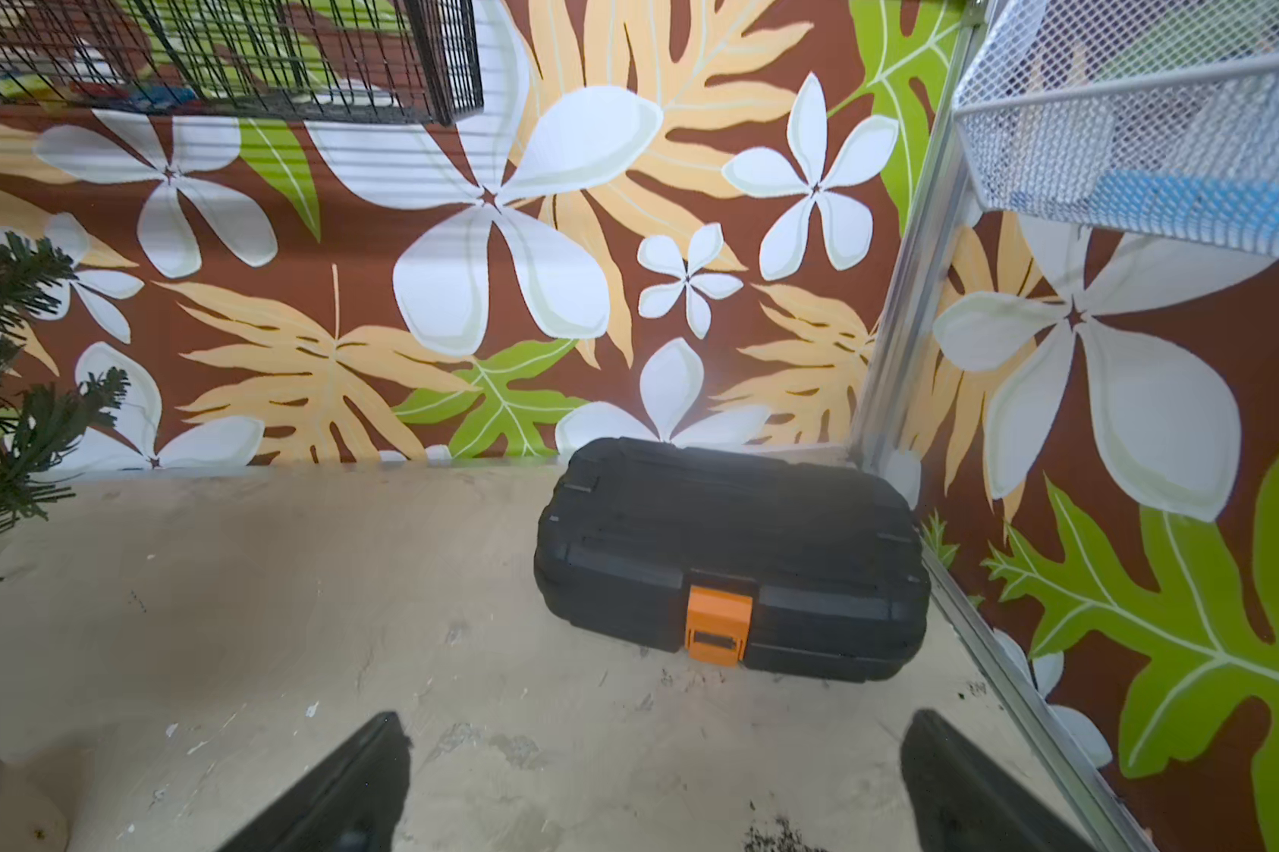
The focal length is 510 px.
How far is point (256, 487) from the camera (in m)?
0.453
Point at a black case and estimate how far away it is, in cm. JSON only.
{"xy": [658, 518], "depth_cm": 33.5}
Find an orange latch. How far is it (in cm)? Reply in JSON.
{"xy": [719, 612], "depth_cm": 29.5}
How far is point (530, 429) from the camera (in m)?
0.526
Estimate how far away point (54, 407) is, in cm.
18.4
